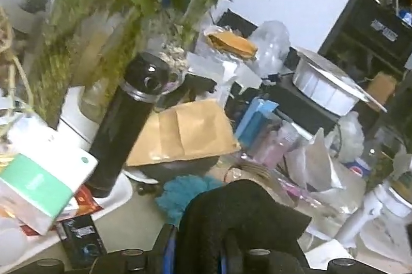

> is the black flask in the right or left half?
Left
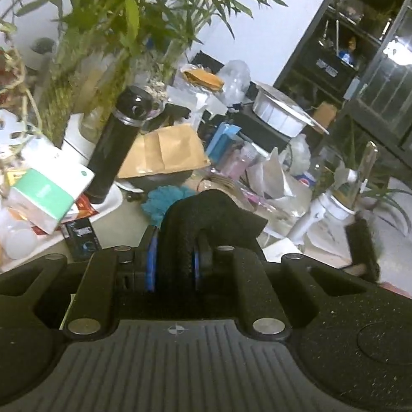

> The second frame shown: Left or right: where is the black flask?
Left
